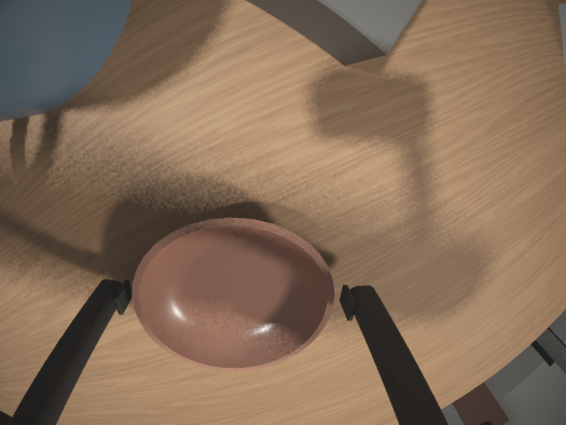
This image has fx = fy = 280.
The spot at pixel (83, 262) is on the left or the right of the end effector? Tell me briefly.
Easy: left.

fingers to the bowl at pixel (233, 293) how far
Tell me briefly.
Estimated at 0.9 centimeters.

Is 12 centimeters more than the distance from the fingertips to the spot at pixel (373, 282)?
yes

What forward distance along the gripper's pointing direction separates the fingertips from the spot at pixel (83, 262)? Tell me briefly.
Close to 0.7 centimeters.

